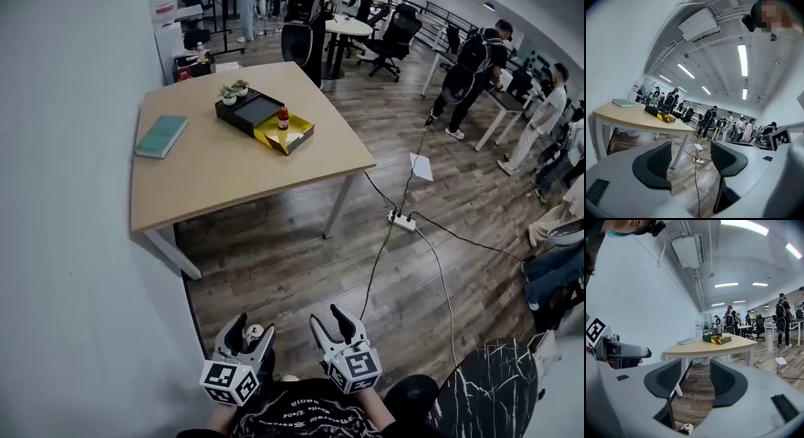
Q1. pixel column 683, row 142 further from lens than the box near column 667, row 119
(1) Yes
(2) No
A1. 1

Q2. pixel column 683, row 72 further from lens than pixel column 671, row 62
(1) No
(2) Yes
A2. 2

Q3. pixel column 701, row 137 further from lens than the tabletop near column 636, row 119
(1) No
(2) Yes
A3. 2

Q4. pixel column 691, row 160 further from lens than pixel column 735, row 130
(1) No
(2) Yes
A4. 1

Q5. Estimate the true distance between the tabletop near column 636, row 119 and the box near column 667, row 119.
(1) 33 centimetres
(2) 22 centimetres
(3) 9 centimetres
(4) 14 centimetres
A5. 1

Q6. From where this photo was taken, how far away is pixel column 738, row 138?
(1) 1815 centimetres
(2) 993 centimetres
(3) 543 centimetres
(4) 297 centimetres
A6. 4

Q7. Can you estimate how far pixel column 671, row 62 is from pixel column 738, row 138?
(1) 644 centimetres
(2) 407 centimetres
A7. 1

